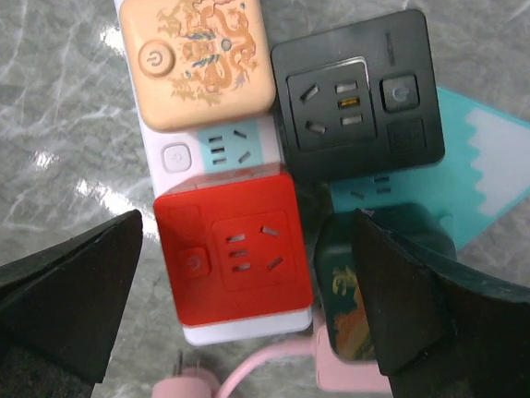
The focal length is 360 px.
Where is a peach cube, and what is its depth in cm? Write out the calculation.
Location: (197, 47)
Edge pixels: (129, 65), (265, 38)
Size in the image = sqrt((265 - 129)**2 + (65 - 38)**2) = 139 px
Actual size ~ 5.5 cm
Distance from the camera = focal length * actual size / size in the image = 360 * 5.5 / 139 = 14.2 cm
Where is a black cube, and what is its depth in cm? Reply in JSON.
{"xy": [356, 93], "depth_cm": 13.8}
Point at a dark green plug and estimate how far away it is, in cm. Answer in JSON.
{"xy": [352, 297], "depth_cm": 15.2}
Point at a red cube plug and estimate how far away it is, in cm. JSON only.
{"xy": [234, 248], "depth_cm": 15.0}
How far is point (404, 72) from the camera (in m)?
0.134
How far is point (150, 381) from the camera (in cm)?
25.6
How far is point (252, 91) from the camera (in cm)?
14.3
